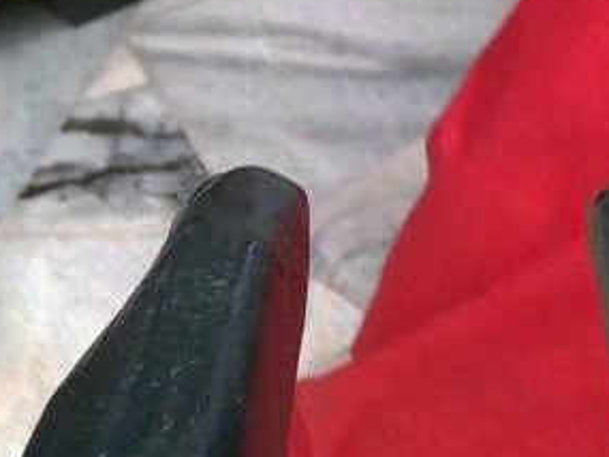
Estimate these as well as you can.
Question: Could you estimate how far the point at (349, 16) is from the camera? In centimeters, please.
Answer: 85.0 centimeters

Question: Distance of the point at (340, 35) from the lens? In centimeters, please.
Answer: 83.8 centimeters

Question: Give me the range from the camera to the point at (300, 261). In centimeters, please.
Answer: 9.7 centimeters

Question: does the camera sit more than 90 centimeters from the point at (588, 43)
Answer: no

